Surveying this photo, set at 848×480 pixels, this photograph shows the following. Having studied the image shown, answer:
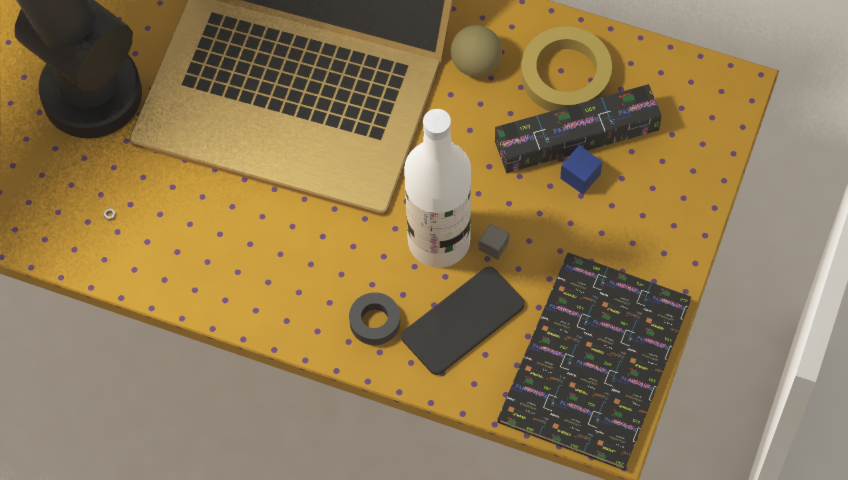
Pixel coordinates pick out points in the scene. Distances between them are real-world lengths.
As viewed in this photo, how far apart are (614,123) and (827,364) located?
85.5 centimetres

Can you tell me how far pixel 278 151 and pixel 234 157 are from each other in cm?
5.5

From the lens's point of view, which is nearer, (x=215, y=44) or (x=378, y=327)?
(x=378, y=327)

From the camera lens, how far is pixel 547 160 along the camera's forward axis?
8.982ft

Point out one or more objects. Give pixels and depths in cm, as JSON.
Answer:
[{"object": "book", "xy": [594, 361], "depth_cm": 261.4}, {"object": "phone", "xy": [462, 320], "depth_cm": 264.3}]

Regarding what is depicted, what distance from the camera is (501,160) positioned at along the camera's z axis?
274.4 centimetres

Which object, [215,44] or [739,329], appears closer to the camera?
[215,44]

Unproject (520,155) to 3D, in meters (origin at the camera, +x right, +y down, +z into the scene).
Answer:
(0.117, -0.103, 2.703)

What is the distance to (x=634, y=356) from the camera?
2616mm

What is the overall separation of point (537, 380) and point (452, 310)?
0.444 feet

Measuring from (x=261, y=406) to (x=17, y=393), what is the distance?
1.232 feet

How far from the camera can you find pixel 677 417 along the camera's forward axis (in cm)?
337.2

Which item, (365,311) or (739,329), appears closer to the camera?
(365,311)

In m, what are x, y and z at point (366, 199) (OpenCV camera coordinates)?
(-0.070, -0.049, 2.710)

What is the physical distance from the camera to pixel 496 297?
8.713 ft

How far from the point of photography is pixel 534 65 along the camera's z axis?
9.099ft

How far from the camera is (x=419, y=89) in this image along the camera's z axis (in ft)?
9.104

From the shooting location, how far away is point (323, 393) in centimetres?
339.6
